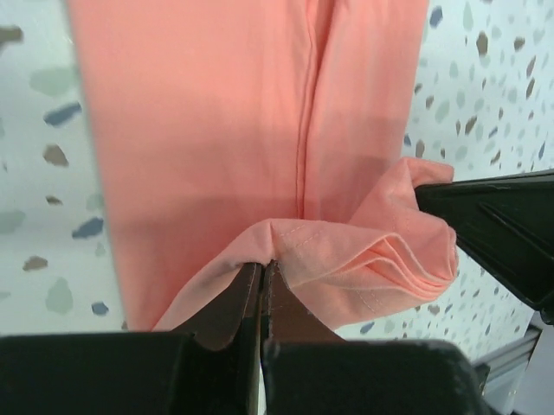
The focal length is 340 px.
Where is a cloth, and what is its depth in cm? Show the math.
Location: (248, 117)
Edge pixels: (99, 164), (421, 161)
Size in pixels = √((421 − 99)² + (164 − 161)²) = 322 px
Real size ≈ 17.1 cm
Distance = focal length × real size ÷ size in pixels = 340 × 17.1 ÷ 322 = 18.1 cm
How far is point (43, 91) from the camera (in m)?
0.15
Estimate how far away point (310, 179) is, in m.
0.23
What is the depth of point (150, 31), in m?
0.16
